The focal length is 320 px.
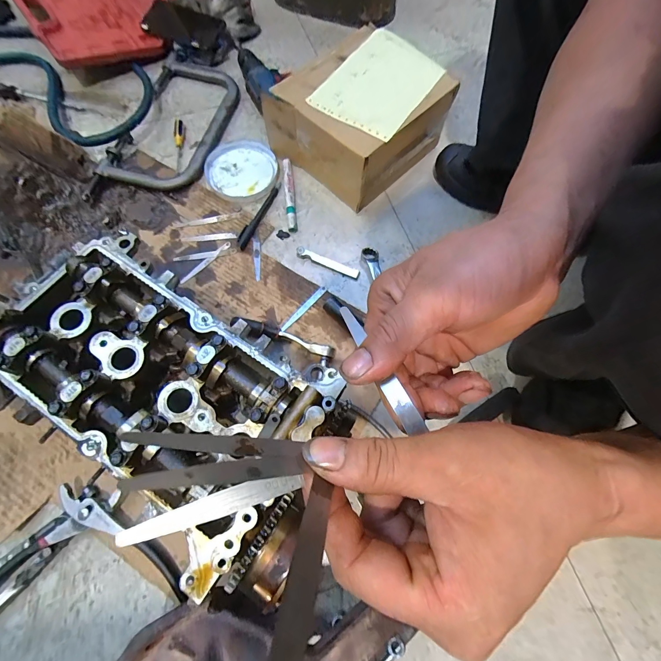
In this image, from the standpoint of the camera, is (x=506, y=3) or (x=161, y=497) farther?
(x=506, y=3)

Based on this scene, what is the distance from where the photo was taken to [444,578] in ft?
0.355

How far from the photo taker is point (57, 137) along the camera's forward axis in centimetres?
53.8

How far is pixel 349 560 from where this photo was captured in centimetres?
12.0

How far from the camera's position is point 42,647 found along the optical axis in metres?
0.356

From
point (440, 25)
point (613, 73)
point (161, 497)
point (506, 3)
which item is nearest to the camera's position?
point (613, 73)

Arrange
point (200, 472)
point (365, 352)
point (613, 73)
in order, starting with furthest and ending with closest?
point (613, 73) > point (365, 352) > point (200, 472)

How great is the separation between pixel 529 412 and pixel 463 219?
0.329 meters

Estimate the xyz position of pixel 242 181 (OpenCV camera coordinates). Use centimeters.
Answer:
(-15.0, -25.5, 56.1)

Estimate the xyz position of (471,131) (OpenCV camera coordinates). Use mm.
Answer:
(264, -371, 611)

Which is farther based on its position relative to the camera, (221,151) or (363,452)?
(221,151)

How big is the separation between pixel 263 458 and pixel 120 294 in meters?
0.305

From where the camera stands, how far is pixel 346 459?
0.135 m

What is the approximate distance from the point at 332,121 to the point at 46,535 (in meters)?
0.646

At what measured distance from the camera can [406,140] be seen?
495 millimetres

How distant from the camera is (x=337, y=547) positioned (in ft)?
0.405

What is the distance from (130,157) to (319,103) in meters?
0.352

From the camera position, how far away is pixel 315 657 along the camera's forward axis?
26.6cm

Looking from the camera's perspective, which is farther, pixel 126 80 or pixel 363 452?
pixel 126 80

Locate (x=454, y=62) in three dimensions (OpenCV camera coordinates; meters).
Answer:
(0.258, -0.555, 0.685)

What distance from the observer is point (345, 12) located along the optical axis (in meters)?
0.753

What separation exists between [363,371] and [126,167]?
62.6 centimetres
